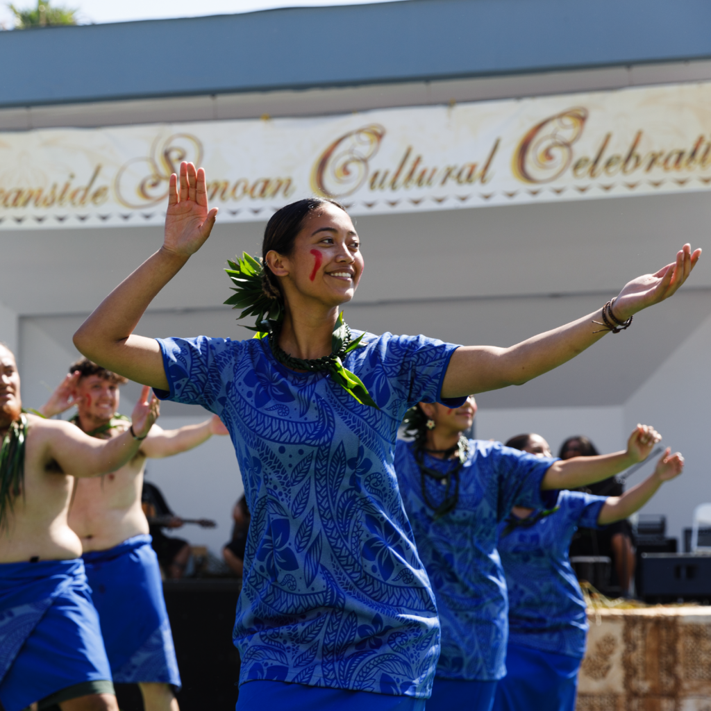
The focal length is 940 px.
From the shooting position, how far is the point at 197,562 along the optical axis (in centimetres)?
1166

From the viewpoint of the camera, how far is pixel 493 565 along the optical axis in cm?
377

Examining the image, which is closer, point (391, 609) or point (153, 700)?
point (391, 609)

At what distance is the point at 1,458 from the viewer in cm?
388

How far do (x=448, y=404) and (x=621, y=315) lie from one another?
48 centimetres

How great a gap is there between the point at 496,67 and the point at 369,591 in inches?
326

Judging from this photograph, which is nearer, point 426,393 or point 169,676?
point 426,393

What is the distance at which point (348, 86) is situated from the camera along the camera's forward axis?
9.84 m

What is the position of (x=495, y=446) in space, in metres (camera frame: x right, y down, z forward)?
(0.59, 0.39, 4.00)

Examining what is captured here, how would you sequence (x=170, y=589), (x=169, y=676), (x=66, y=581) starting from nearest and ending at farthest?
1. (x=66, y=581)
2. (x=169, y=676)
3. (x=170, y=589)

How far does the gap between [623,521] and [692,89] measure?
416cm

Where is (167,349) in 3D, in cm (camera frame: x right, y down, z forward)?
(-43, -1, 218)

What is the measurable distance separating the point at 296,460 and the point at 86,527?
11.1 feet

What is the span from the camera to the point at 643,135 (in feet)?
28.9

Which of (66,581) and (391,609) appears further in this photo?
(66,581)

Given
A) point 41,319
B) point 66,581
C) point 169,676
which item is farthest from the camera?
point 41,319

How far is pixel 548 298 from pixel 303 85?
3.75m

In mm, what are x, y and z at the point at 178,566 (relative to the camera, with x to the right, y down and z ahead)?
(-1941, 2315, 10375)

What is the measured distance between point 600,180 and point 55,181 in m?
5.55

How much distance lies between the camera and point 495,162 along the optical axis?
357 inches

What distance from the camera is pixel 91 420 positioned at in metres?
5.29

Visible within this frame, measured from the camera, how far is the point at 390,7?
9539 mm

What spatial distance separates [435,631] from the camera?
83.5 inches
